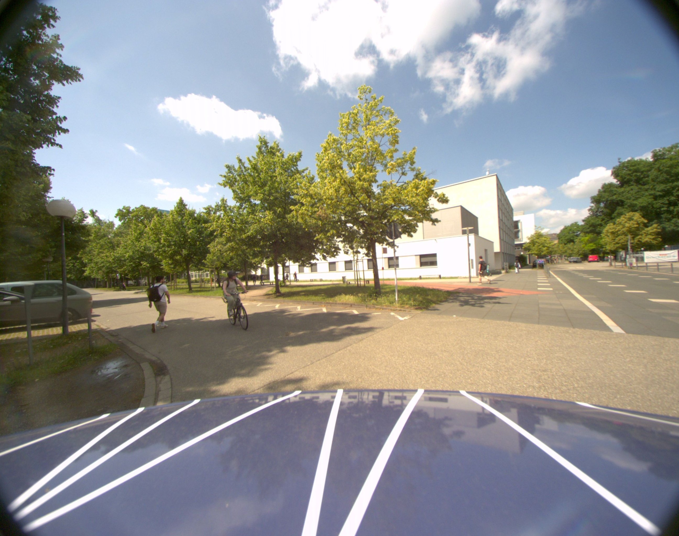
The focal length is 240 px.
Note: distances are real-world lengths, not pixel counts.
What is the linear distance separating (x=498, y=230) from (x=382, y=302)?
3959 centimetres

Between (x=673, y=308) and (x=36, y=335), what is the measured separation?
20.6 metres

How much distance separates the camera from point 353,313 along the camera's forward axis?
8.58m

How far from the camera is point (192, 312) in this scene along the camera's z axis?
11408mm

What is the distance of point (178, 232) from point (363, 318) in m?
20.7

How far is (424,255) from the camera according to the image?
28.1m

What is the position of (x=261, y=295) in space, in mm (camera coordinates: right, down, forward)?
(-5618, 1755, 16918)

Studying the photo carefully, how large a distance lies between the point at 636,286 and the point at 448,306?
1214 centimetres

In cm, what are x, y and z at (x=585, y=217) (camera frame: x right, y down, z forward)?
(5576, -1220, 5428)

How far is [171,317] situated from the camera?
34.3ft

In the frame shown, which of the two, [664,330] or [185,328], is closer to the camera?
[664,330]

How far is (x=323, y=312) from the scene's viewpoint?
9.09 m

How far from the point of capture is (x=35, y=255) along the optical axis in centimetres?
1614

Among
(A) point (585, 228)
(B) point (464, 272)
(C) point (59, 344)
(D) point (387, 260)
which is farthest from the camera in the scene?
(A) point (585, 228)

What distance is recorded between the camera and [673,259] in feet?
123

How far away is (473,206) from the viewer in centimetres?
4129

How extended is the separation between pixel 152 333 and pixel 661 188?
68941 millimetres

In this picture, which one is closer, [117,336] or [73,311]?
[73,311]

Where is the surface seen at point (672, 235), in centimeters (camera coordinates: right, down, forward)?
(5940, -626, 4265)

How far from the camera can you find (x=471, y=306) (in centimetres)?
849

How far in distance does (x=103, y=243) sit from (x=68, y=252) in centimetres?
3092

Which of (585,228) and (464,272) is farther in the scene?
(585,228)

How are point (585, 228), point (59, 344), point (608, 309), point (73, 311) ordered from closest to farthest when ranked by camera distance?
point (73, 311)
point (59, 344)
point (608, 309)
point (585, 228)
